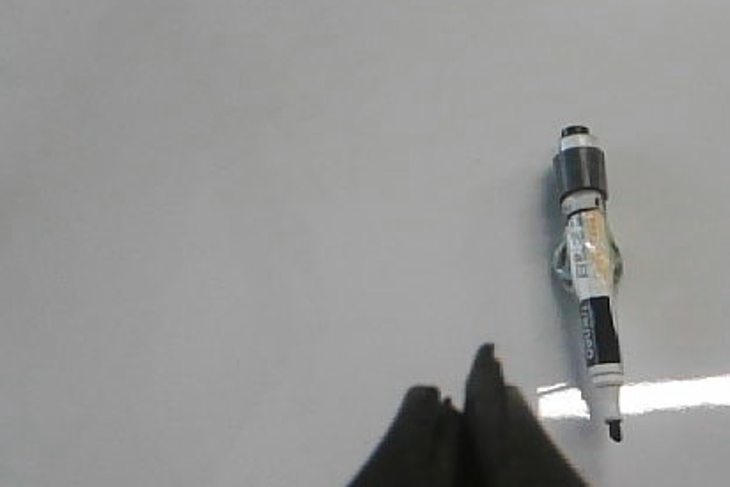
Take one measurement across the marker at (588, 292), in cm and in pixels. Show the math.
Real size ~ 12.9 cm
Edges: (584, 126), (592, 416)
Size in the image = sqrt((592 - 584)**2 + (416 - 126)**2) = 290 px
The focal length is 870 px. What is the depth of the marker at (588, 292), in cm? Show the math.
Depth = focal length * real size / size in the image = 870 * 12.9 / 290 = 38.7 cm
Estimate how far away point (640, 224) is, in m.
0.401
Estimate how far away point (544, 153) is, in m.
0.411
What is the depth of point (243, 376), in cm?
38.7
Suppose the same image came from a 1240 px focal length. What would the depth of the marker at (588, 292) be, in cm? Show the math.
Depth = focal length * real size / size in the image = 1240 * 12.9 / 290 = 55.2 cm
